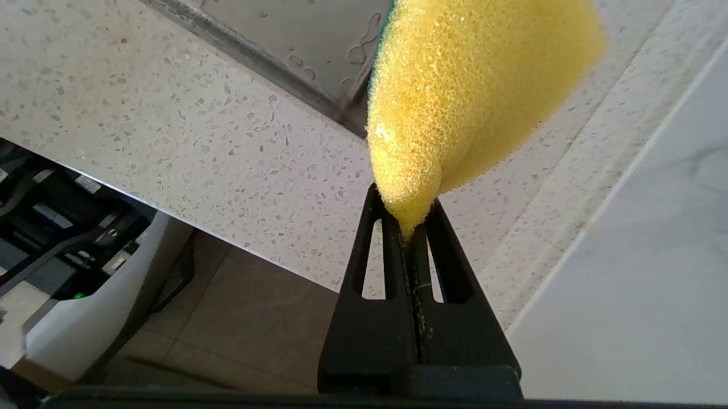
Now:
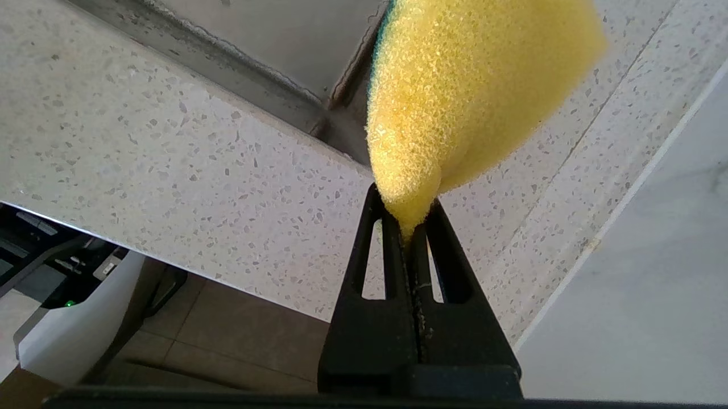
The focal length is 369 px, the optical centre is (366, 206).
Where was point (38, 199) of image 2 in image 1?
[96, 165]
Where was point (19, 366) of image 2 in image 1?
[25, 355]
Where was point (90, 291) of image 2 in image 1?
[98, 285]
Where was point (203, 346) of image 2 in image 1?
[204, 347]
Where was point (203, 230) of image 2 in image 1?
[237, 201]
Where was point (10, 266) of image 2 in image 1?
[26, 255]
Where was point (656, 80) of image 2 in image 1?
[645, 81]
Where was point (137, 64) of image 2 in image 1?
[192, 49]
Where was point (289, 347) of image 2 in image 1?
[289, 352]
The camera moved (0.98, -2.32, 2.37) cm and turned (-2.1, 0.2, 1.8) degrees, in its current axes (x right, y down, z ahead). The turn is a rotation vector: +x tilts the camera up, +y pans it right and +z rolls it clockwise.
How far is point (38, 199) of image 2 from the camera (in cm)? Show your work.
In image 1: (96, 165)
Lens distortion: small
With the camera's turn undone = (96, 165) rotated by (2.1, -0.2, -1.8) degrees = (91, 160)
Parallax in x = 91 − 38 = 53 px
Pixels from centre = 91 − 366 = -275 px
Depth = (focal length × move right − pixels from centre × move ahead) ÷ parallax = (369 × 0.98 − (-275) × 2.37) ÷ 53 = (361.62 − (-651.75)) ÷ 53 = 1013.37 ÷ 53 = 19.1 cm
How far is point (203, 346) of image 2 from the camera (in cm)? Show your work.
In image 1: (204, 347)
Lens distortion: small
With the camera's turn undone = (204, 347) rotated by (2.1, -0.2, -1.8) degrees = (209, 337)
Parallax in y = 337 − 346 = -9 px, too small to triangulate
Estimated depth ≈ 126.3 cm
